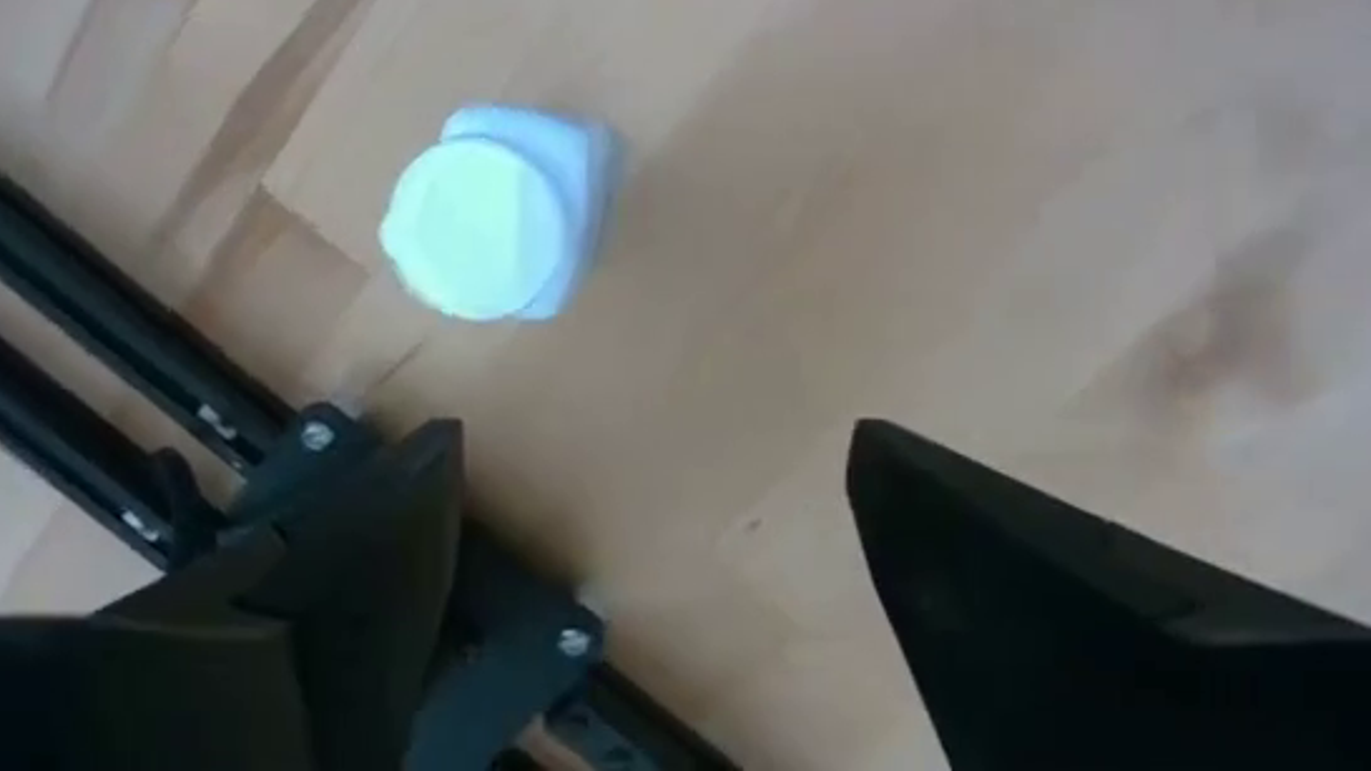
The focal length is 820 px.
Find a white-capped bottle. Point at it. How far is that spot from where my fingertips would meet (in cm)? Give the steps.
Where the fingertips would meet: pixel (654, 469), depth ≈ 11.0 cm
White-capped bottle: pixel (493, 222), depth ≈ 16.9 cm
Forward = object depth - fingertip depth = 16.9 - 11.0 = 5.9 cm
Right of the fingertips ≈ -2.8 cm
Down from the fingertips ≈ -4.1 cm
Distance = sqrt(forward^2 + right^2 + down^2) = sqrt(5.9^2 + (-2.8)^2 + (-4.1)^2) = 7.7 cm
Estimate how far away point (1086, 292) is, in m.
0.232
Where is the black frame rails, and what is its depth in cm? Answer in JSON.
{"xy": [18, 385], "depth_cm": 28.8}
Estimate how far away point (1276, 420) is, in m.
0.232
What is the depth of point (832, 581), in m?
0.270
